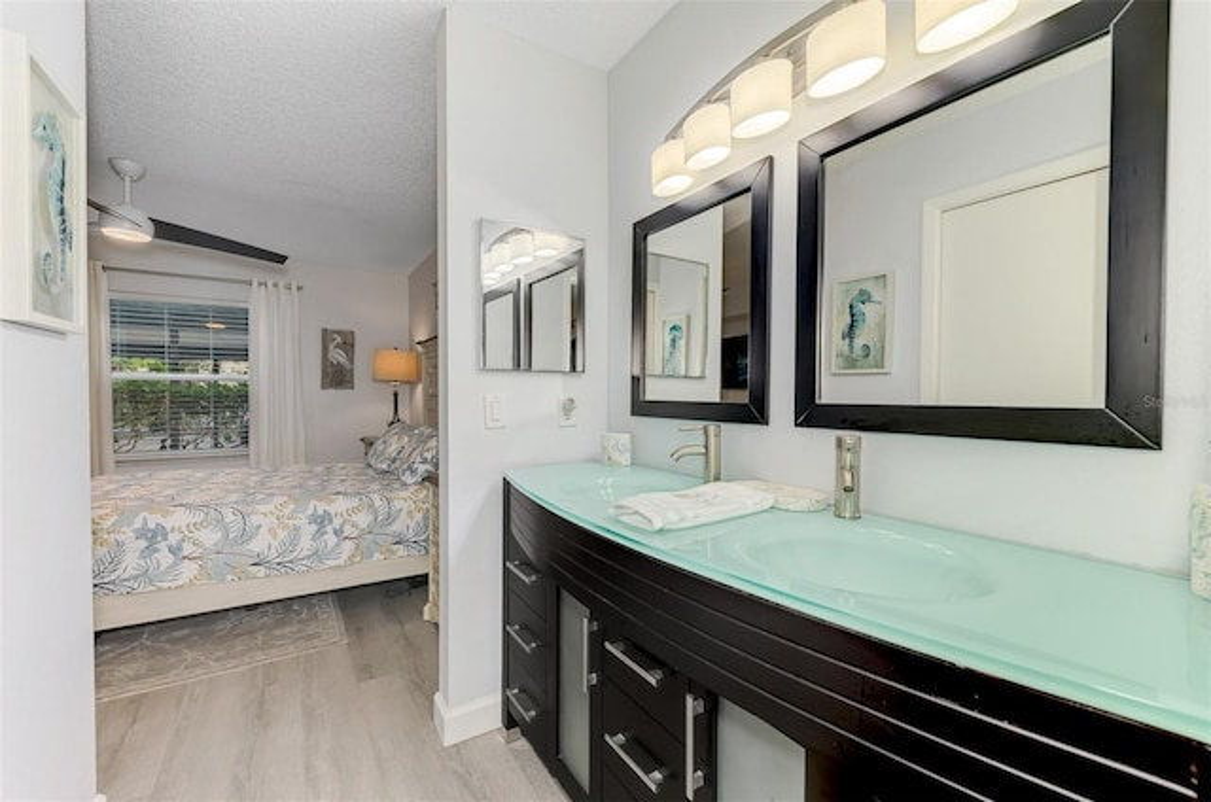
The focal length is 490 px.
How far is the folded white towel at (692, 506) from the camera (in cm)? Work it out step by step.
Opposite edges: (617, 518), (773, 494)
Actual span ≈ 33.7 cm
Span in pixels = √((773 − 617)² + (518 − 494)²) = 158 px
Distance from the camera = focal length × actual span ÷ span in pixels = 490 × 33.7 ÷ 158 = 104.5 cm
